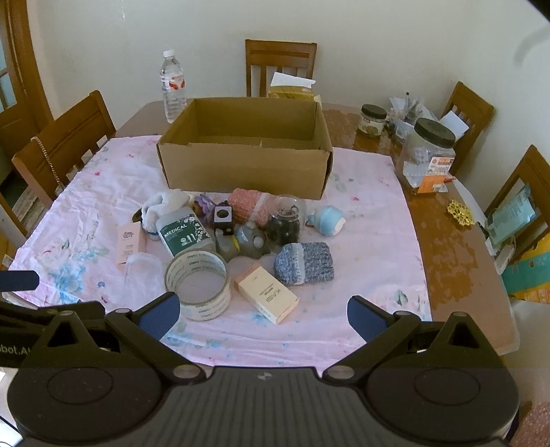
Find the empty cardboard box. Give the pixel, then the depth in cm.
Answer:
(245, 159), 41.1 cm

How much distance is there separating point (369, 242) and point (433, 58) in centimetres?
144.5

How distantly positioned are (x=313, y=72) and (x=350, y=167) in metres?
1.052

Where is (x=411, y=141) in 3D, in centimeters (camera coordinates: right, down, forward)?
(28.7, -17.3, 47.6)

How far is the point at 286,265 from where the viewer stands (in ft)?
1.076

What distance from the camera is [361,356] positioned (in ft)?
0.203

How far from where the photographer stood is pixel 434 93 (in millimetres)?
1255

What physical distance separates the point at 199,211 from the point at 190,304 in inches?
6.67

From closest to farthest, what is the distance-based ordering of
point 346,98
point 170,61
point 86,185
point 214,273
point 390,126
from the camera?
1. point 214,273
2. point 86,185
3. point 170,61
4. point 390,126
5. point 346,98

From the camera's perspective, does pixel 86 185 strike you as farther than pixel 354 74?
No

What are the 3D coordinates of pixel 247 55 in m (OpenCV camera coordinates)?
(-0.142, -0.929, 1.228)

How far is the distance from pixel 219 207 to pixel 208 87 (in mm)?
1341

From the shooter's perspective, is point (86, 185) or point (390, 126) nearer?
point (86, 185)

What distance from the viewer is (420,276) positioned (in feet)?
1.194

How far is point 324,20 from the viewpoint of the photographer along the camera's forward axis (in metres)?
1.071

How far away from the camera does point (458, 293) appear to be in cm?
34.4

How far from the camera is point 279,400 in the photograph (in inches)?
1.77

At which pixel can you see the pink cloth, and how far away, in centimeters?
(360,212), 45.6 centimeters

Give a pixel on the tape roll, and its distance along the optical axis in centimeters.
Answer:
(200,286), 34.2 centimeters

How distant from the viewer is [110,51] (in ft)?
3.820
